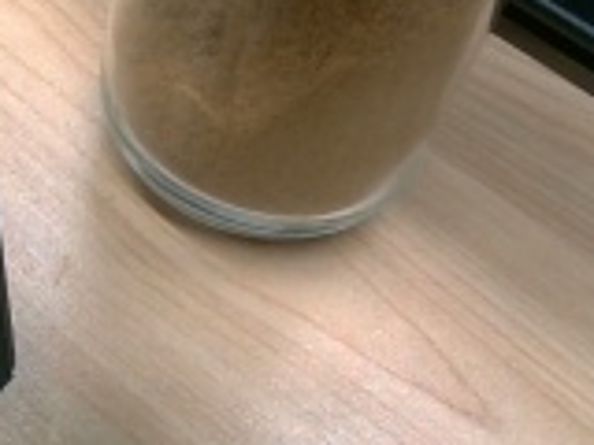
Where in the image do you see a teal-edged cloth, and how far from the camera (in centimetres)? Teal-edged cloth not visible
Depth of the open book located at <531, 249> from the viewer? Not visible
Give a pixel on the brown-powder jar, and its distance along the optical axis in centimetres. <313, 31>, 8.0 centimetres
